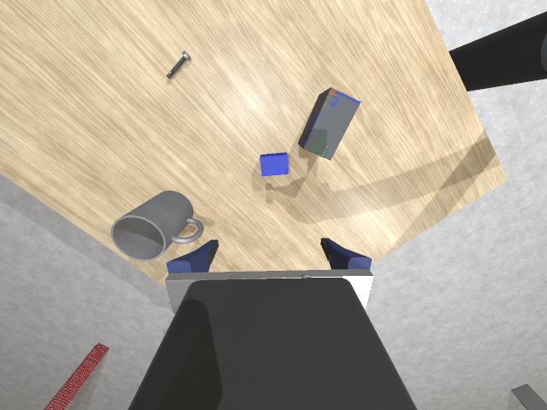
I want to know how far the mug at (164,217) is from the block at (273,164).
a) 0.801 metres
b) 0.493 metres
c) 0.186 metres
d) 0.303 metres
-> c
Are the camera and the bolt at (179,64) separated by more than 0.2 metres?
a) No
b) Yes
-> b
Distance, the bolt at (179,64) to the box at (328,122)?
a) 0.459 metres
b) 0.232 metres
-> b
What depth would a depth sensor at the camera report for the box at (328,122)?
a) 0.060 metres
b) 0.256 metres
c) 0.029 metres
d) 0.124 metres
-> b
